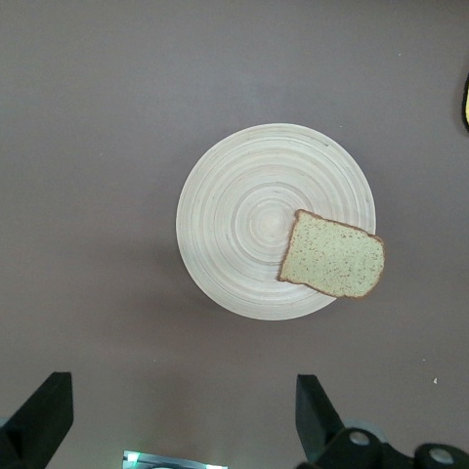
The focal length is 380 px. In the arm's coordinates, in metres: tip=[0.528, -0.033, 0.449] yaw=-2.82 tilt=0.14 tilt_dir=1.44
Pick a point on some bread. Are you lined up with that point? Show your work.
Bread: pixel (334, 258)
Going straight down, the gripper lands at: (221, 218)
Gap right in the image ~ 0.168 m
Gap up in the image ~ -0.056 m
Image right, in the arm's axes = (cos(yaw), sin(yaw)) = (cos(-2.82), sin(-2.82)) = (-0.949, -0.316)
Image up, in the arm's axes = (-sin(yaw), cos(yaw)) = (0.316, -0.949)
Move = gap right * image right + gap up * image up = 0.168 * (-0.949, -0.316) + (-0.056) * (0.316, -0.949) = (-0.177, 0.000) m
Goal = tip + move = (0.528, -0.033) + (-0.177, 0.000) = (0.351, -0.033) m
Distance to move = sqrt((-0.177)**2 + 0.000**2) = 0.177 m
Lined up (within 0.02 m)? 0.177 >= 0.02, so no
